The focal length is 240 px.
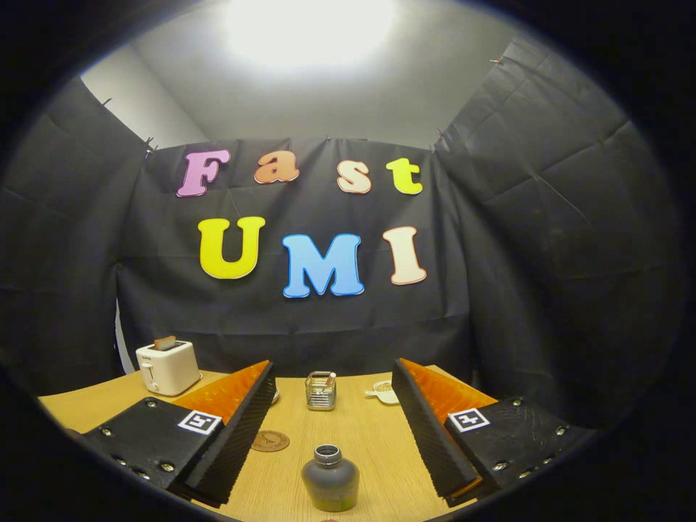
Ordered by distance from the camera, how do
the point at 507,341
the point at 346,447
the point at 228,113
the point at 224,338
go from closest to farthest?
the point at 346,447 < the point at 507,341 < the point at 224,338 < the point at 228,113

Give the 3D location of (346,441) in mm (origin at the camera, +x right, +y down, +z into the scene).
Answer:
(4, 411, 341)

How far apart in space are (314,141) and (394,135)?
1.320 meters

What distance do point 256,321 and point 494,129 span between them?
1322 millimetres

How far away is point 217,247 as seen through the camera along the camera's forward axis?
95.5 centimetres

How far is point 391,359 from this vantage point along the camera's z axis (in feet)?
2.754

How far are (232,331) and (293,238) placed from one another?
0.523 m

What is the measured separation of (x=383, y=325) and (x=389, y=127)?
213.9 centimetres

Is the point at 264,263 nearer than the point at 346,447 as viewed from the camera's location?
No

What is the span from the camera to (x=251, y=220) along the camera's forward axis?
3.291 ft

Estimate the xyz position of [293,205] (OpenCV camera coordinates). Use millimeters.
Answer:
(-244, -293, 1042)

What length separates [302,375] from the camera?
2.724ft

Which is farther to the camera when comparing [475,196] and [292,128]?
[292,128]

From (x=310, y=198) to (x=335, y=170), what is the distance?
225 mm

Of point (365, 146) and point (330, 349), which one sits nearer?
point (330, 349)

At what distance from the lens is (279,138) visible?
1.177 m

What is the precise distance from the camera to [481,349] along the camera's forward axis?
29.13 inches

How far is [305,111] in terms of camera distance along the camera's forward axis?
6.160ft

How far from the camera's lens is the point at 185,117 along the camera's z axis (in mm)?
1672

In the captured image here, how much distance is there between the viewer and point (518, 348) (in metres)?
0.576

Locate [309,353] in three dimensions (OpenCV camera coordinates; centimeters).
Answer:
(-14.7, 41.5, 85.8)

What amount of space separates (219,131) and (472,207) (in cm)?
275.4

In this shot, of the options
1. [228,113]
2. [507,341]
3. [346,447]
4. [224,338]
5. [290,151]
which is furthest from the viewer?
[228,113]
